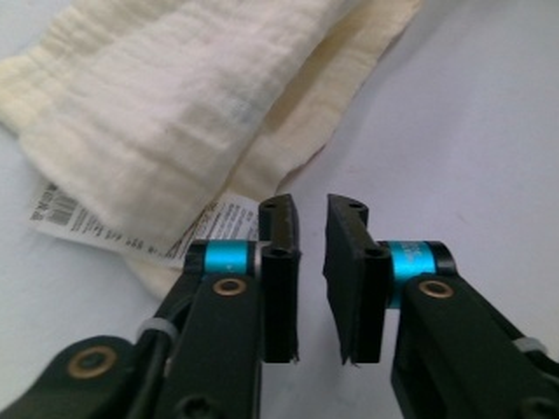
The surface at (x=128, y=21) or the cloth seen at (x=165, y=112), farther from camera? That would be the surface at (x=128, y=21).
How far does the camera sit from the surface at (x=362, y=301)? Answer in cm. The camera is 7.6 centimeters from the surface at (x=362, y=301).
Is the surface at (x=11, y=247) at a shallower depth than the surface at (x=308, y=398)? no
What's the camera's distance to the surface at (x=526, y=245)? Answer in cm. It's roughly 13.5 centimeters from the lens.
